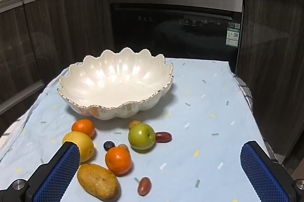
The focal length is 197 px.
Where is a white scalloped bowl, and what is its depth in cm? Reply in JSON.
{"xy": [116, 86], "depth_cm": 52.1}
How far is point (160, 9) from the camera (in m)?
0.713
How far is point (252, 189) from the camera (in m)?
0.246
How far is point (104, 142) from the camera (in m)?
0.357
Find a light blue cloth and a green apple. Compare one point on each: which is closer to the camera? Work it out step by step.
Light blue cloth: at (205, 184), depth ≈ 26.8 cm
Green apple: at (142, 137), depth ≈ 32.0 cm
Depths: 26.8 < 32.0
Answer: light blue cloth
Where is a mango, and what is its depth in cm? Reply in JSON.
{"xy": [98, 183], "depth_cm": 24.7}
